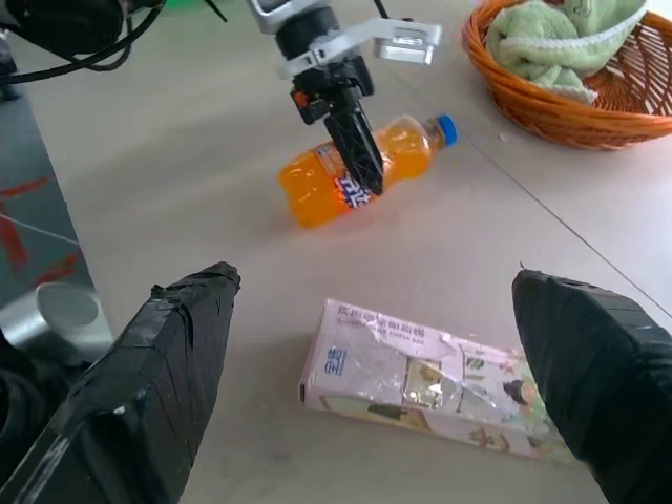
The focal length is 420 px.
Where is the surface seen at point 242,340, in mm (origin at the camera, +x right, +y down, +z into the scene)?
(-61, 61, 284)

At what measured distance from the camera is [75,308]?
1.378ft

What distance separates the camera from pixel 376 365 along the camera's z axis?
237mm

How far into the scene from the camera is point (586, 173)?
41.3cm

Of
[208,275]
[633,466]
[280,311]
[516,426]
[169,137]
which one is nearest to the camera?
[633,466]

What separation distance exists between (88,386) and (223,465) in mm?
209

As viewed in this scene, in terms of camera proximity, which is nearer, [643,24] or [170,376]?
[170,376]

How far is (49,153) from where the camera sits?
0.387m

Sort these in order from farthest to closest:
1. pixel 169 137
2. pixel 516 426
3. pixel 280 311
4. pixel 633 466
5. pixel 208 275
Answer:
pixel 169 137 > pixel 280 311 > pixel 516 426 > pixel 208 275 > pixel 633 466

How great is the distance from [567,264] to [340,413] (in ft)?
0.760

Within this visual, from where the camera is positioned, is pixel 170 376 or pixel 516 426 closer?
pixel 170 376

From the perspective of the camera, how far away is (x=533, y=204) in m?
0.385

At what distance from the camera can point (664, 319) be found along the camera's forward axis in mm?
318

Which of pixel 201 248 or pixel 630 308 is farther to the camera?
pixel 201 248

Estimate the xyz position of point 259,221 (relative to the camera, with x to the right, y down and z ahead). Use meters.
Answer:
(-0.060, -0.026, 0.352)

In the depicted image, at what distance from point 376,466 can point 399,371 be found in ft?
0.195

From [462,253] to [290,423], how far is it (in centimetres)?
19.4

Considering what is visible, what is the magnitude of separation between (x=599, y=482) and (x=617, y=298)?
0.033 m

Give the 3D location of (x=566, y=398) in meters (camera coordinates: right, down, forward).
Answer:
(0.045, 0.028, 0.078)

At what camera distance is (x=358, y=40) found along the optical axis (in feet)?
0.873

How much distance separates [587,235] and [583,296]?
0.341 metres

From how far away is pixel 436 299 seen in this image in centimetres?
31.6

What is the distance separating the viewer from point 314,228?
0.351 m
